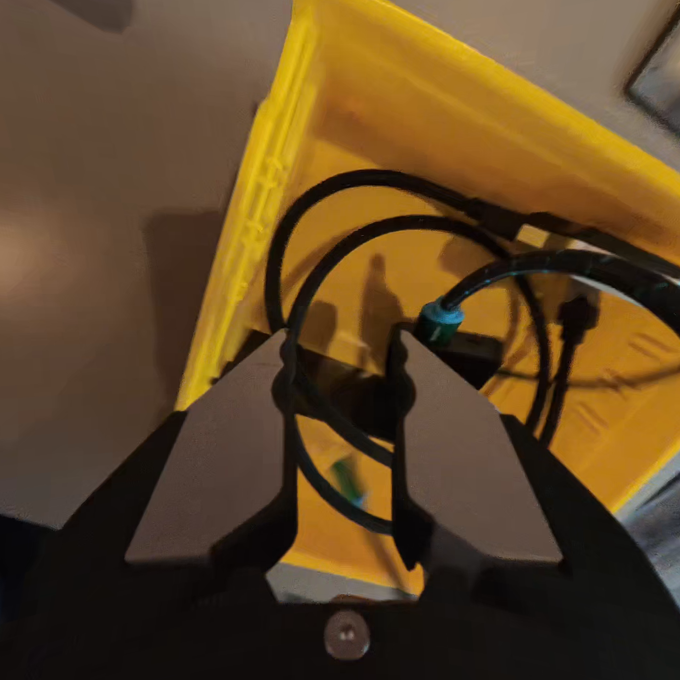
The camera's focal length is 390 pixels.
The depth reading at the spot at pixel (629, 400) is 192 millimeters.
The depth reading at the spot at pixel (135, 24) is 193 millimeters.
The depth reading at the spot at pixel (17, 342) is 251 millimeters.
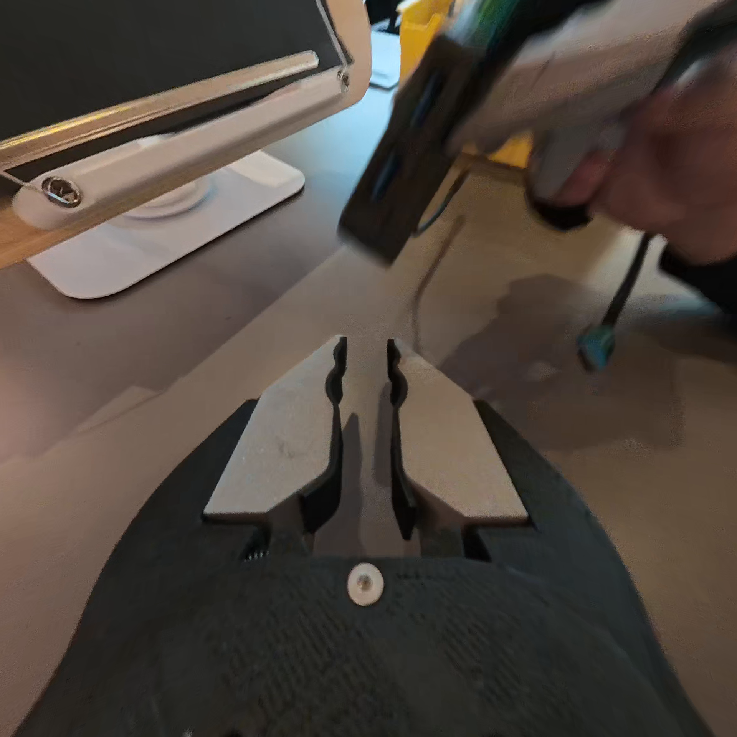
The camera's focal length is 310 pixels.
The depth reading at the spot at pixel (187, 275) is 234 millimeters.
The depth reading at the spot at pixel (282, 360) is 200 millimeters.
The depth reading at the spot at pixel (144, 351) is 197 millimeters.
